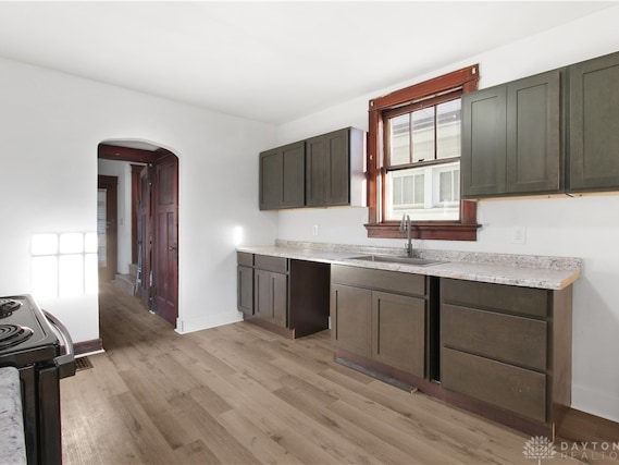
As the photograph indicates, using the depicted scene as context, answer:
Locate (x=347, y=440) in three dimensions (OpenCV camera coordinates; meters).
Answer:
(0.22, 1.20, 2.01)

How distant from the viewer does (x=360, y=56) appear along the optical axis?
2.85 meters

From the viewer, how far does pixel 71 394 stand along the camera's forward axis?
245 centimetres

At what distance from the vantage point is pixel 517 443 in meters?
2.02

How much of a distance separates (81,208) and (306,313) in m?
2.46

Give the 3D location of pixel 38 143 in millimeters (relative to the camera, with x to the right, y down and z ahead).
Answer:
(-2372, -781, 2927)

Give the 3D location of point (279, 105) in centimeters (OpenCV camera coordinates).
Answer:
(-36, -148, 400)

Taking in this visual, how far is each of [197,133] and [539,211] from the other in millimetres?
3443

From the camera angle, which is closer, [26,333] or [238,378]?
[26,333]

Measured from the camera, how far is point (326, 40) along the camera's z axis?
2.61 meters

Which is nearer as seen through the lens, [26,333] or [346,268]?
[26,333]

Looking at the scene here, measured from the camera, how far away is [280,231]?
4.80 meters

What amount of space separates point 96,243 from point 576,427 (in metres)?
4.01

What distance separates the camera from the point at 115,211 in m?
7.37

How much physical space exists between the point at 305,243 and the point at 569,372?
2786 mm

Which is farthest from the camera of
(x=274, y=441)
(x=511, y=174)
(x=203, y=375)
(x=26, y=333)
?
(x=203, y=375)

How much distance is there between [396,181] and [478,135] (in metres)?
1.09

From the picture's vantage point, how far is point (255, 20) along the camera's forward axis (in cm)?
233

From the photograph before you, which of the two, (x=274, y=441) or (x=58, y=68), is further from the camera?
(x=58, y=68)

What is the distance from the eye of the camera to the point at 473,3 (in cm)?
221

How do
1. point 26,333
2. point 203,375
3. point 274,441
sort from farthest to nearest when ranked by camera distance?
point 203,375 > point 274,441 > point 26,333

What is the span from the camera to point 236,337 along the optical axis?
3.74m

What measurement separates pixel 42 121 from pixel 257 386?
9.59ft
